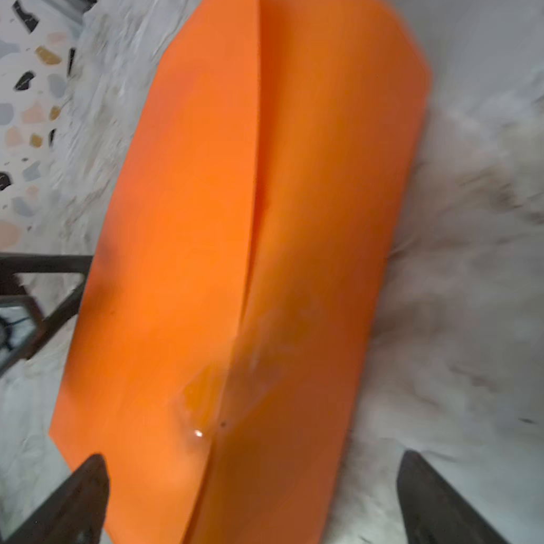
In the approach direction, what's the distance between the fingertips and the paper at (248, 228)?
4.1 centimetres.
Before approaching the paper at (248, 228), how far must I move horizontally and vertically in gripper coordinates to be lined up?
0.2 centimetres to the left, 4.9 centimetres up.
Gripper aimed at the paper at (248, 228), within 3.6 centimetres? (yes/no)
No.
